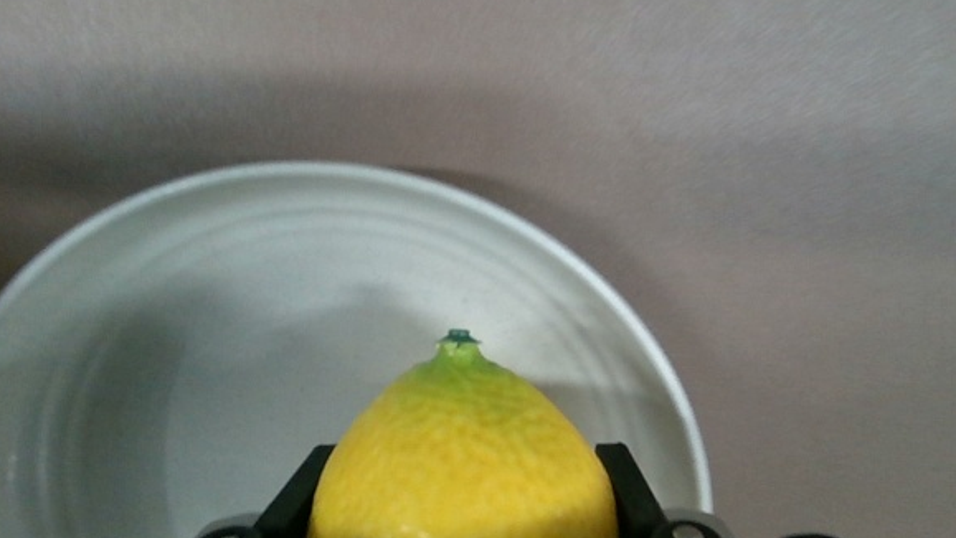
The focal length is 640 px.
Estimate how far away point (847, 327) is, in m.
0.167
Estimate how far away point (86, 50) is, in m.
0.154
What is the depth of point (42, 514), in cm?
15.6
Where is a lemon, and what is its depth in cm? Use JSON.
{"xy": [464, 509], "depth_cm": 10.5}
